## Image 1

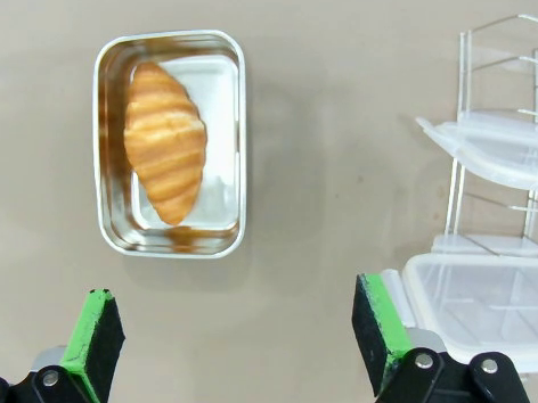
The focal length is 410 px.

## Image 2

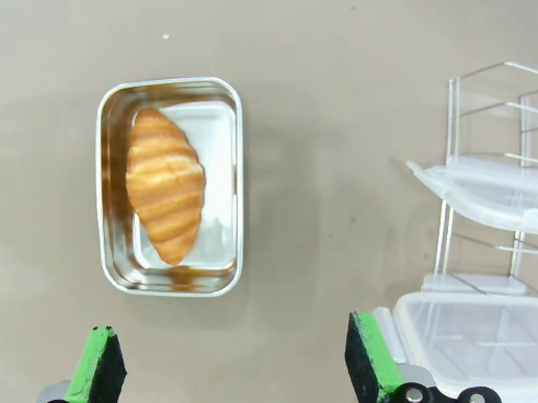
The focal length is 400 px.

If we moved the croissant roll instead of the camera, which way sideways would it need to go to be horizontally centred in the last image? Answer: Right
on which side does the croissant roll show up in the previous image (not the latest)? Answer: Left
